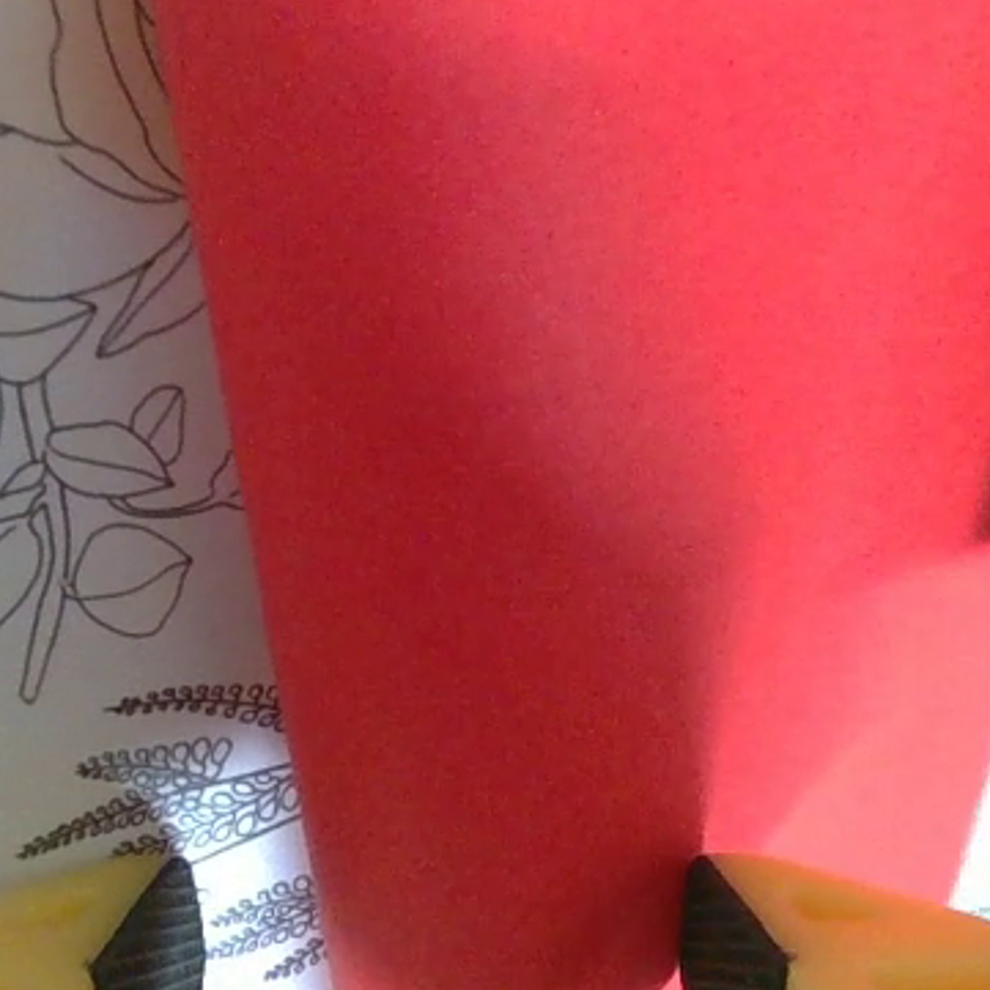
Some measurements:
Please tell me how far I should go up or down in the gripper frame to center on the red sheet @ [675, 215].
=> up: 0.057 m
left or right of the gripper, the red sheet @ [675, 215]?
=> right
